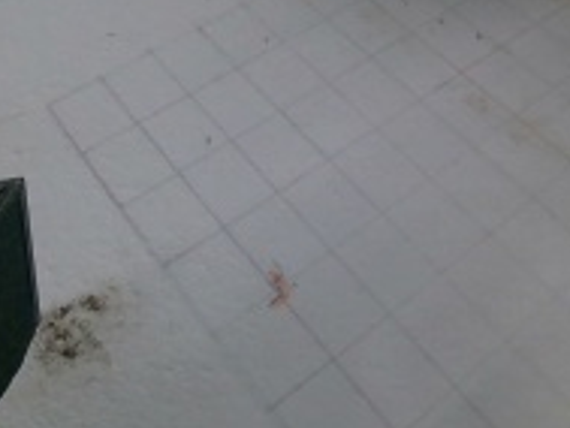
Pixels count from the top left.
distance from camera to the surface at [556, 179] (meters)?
0.199 meters
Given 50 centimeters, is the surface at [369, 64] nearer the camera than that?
yes
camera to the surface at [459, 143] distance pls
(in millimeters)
204 millimeters
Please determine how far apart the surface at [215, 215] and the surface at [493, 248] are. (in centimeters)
7.9 centimeters
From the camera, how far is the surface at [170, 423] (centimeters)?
15.8 centimeters
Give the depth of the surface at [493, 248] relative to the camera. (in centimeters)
18.6 centimeters
